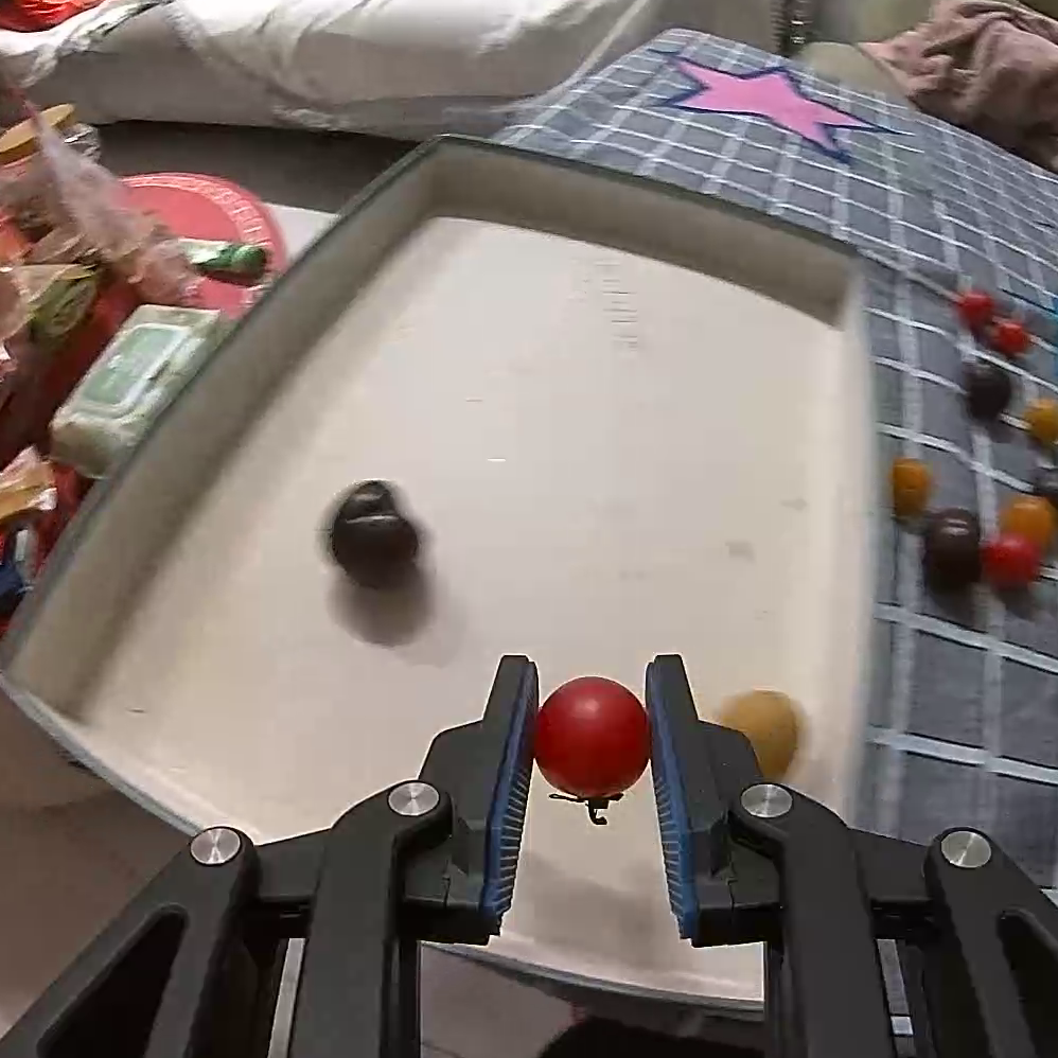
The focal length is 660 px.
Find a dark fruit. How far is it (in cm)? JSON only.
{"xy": [370, 535], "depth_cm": 15.6}
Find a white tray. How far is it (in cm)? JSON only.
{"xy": [605, 383], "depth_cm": 22.8}
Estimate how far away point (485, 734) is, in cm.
9.3
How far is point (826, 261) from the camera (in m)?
0.262
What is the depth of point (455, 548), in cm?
18.2
